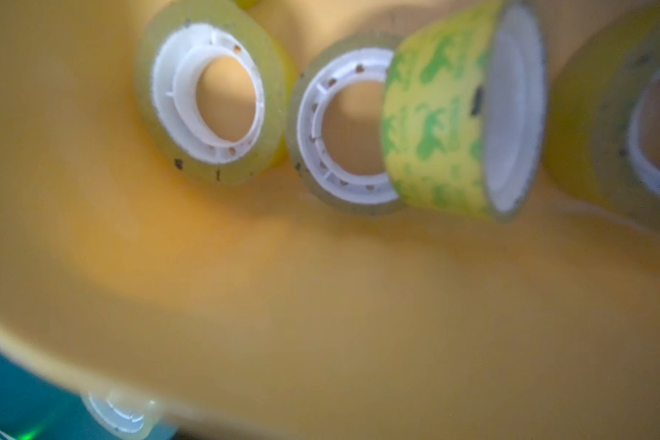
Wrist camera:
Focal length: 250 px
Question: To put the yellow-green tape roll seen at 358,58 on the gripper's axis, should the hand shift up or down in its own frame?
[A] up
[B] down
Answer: [A] up

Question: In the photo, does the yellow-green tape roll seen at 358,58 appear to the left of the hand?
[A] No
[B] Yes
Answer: [A] No

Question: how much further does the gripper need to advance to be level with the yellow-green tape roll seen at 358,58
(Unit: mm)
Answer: 16 mm.

